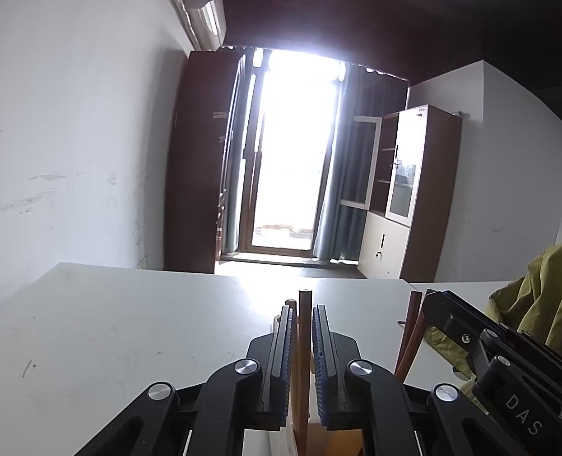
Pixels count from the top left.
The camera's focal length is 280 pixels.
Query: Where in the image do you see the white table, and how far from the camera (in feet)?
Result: x=117, y=333, 1.5ft
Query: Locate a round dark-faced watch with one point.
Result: can't see any round dark-faced watch
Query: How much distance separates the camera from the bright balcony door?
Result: 10.6ft
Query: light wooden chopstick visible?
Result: yes
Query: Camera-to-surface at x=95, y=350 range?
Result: 1.3ft
